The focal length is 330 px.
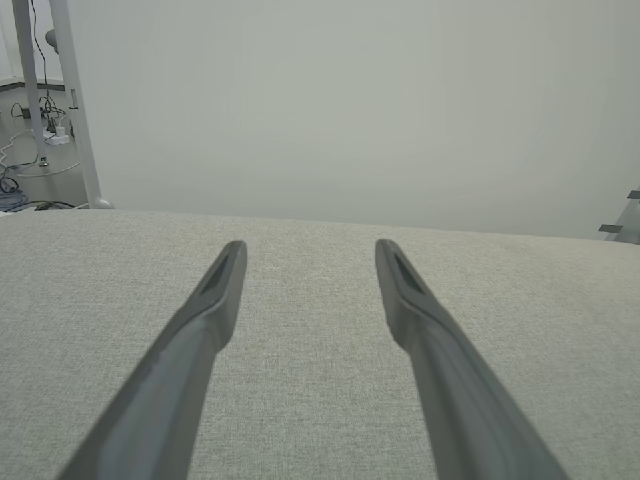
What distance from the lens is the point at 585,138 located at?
0.664 m

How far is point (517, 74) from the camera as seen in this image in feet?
1.903

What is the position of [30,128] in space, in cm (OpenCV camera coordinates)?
(-162.3, -62.6, 163.5)

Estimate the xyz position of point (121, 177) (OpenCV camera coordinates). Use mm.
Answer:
(-400, -126, 618)

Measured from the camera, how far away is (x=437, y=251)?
1.351ft

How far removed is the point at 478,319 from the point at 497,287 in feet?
0.235

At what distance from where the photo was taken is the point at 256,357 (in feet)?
0.777

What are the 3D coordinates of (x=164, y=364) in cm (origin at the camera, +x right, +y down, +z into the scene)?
(-3.1, 2.4, 6.2)

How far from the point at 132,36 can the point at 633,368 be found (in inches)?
29.41

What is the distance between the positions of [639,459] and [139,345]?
35.1 centimetres

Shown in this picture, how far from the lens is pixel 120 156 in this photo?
593 millimetres

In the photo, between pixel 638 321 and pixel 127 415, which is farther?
pixel 638 321

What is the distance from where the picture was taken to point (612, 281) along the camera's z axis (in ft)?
1.356

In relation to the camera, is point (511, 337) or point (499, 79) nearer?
point (511, 337)

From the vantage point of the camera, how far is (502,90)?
593mm

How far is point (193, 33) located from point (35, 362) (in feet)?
1.662

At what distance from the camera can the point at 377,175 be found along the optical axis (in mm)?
666

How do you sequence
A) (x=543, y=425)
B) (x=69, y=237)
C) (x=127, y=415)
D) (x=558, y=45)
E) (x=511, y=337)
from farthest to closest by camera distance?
(x=558, y=45) > (x=69, y=237) > (x=511, y=337) > (x=543, y=425) > (x=127, y=415)

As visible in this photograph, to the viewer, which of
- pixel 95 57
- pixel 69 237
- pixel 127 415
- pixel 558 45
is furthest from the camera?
pixel 558 45

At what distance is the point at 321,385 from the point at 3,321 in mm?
248

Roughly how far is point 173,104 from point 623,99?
2.769 ft

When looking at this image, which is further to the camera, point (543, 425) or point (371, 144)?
point (371, 144)

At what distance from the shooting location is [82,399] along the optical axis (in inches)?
7.57
